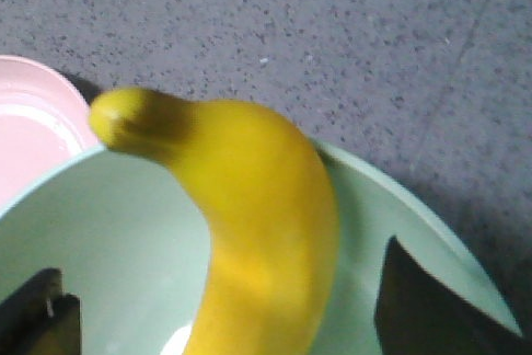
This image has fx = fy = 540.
Exercise: find the lateral displacement from the fingertips to the banana. Answer: Something like 0.005 m right.
Exercise: find the lateral displacement from the fingertips to the plate at column 111, row 218. Answer: Something like 0.045 m left.
Measure how far the banana sits above or below the gripper's centerline in the wrist view. Answer: You need 0.022 m up.
